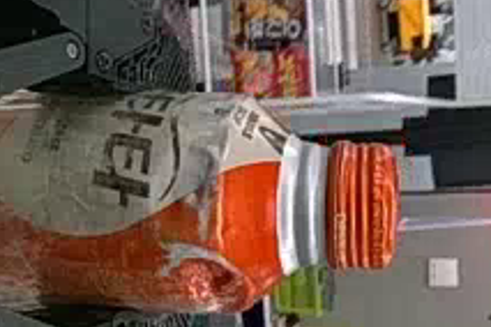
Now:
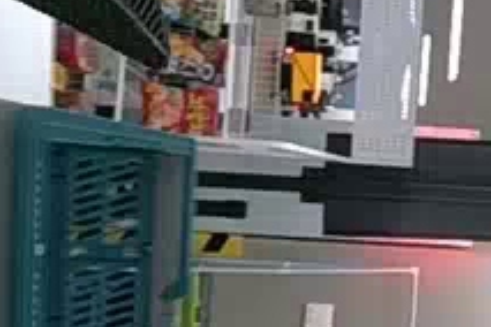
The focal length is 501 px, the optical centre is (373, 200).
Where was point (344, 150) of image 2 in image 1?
[448, 94]
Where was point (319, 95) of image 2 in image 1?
[429, 39]
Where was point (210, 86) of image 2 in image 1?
[300, 44]
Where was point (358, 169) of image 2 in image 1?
[465, 112]
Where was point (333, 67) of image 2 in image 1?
[441, 8]
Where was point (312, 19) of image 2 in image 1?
out of view
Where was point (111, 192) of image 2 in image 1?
hidden
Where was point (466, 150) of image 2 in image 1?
out of view
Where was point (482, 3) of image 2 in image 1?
out of view
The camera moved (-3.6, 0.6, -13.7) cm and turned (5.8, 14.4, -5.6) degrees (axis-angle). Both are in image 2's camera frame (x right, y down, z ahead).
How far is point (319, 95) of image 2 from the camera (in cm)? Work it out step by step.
Match in image 1: (429, 39)
Lens distortion: small
With the camera's turn undone = (429, 39) rotated by (-5.8, -14.4, 5.6) degrees = (315, 93)
Disparity in x = 315 − 319 = -4 px, too small to triangulate
Depth by eye ≈ 841.3 cm
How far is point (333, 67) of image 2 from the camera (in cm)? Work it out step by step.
Match in image 1: (441, 8)
Lens distortion: small
With the camera's turn undone = (441, 8) rotated by (-5.8, -14.4, 5.6) degrees = (330, 66)
Disparity in x = 330 − 333 = -3 px, too small to triangulate
Depth by eye ≈ 888.1 cm
